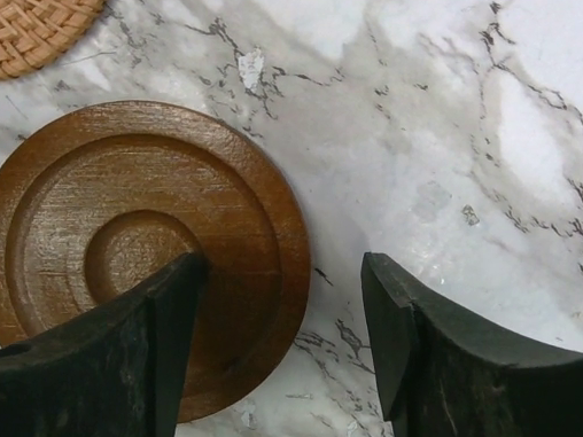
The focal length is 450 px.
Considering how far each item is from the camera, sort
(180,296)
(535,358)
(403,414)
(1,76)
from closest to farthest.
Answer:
(535,358)
(403,414)
(180,296)
(1,76)

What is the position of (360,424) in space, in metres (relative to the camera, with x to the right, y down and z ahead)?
(0.026, 0.077, 0.170)

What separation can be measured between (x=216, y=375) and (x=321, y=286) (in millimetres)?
48

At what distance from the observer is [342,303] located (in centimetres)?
16.2

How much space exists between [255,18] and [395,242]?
8.9 cm

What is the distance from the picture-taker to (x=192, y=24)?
14.6 centimetres

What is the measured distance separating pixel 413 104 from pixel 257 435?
0.132m

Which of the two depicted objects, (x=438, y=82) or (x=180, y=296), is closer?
(x=180, y=296)

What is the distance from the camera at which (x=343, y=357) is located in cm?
16.5

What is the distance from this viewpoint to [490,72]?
14.9 cm

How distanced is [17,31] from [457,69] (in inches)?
5.61

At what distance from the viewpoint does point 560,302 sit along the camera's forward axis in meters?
0.162

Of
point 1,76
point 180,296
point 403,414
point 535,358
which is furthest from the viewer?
point 1,76

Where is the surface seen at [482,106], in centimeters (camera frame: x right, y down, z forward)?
(6.5, -3.8, 15.1)

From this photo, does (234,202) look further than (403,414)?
Yes

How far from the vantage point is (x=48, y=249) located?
15.3cm

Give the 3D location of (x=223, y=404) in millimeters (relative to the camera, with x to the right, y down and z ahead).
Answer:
(-24, 65, 161)

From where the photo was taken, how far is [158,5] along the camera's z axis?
14.5cm

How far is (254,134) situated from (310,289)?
0.057 metres

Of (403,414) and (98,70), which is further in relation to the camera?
(98,70)

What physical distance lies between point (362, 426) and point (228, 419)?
50 mm

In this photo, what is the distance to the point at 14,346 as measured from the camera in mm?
79

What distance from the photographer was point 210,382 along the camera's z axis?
159 millimetres
